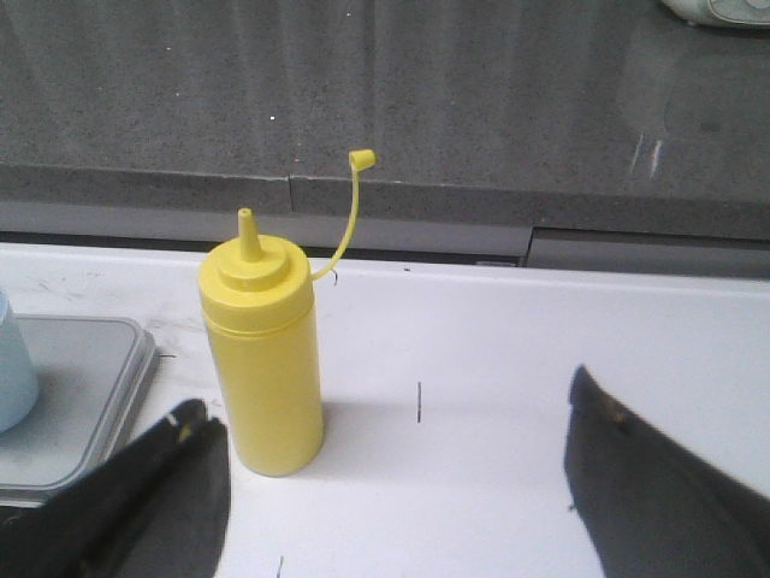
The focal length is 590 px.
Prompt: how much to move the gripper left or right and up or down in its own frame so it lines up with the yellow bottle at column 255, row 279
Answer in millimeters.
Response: Left by 68 millimeters; down by 37 millimeters

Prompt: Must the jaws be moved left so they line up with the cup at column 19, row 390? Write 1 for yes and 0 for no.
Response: 1

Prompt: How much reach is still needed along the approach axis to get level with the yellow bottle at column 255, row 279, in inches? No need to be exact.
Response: About 7 inches

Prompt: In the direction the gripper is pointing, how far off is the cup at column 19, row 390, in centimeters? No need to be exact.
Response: About 23 centimeters

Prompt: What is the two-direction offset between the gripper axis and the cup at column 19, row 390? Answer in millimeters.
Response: Left by 232 millimeters; down by 129 millimeters

